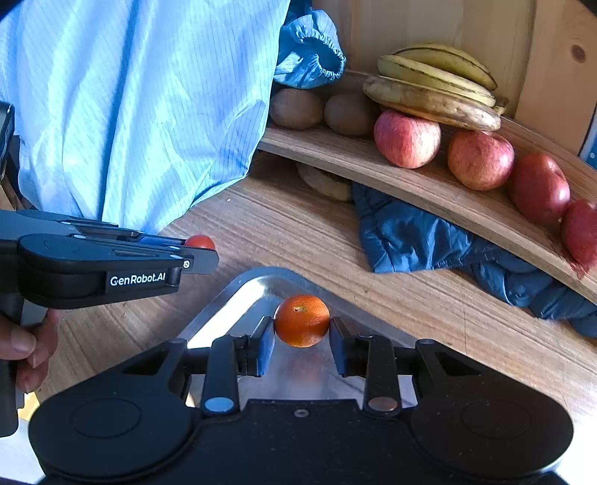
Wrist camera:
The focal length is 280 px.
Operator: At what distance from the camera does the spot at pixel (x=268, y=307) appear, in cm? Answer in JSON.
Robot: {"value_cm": 23.0}
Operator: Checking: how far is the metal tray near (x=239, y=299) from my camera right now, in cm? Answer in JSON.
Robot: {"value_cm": 22.4}
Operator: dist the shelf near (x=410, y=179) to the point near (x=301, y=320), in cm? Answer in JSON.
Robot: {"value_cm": 17.9}
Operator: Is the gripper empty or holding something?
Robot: The gripper is holding a round orange fruit.
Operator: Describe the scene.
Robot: A black gripper holds a round orange fruit over a metal tray on a wood-grain surface. Behind it, a wooden shelf holds bananas, red apples and brown round items, with blue fabric hanging nearby. At the left, a hand holds another device labelled GenRobot.AI.
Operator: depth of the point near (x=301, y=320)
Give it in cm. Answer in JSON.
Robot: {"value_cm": 13.5}
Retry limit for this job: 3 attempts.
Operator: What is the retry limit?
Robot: 3 attempts
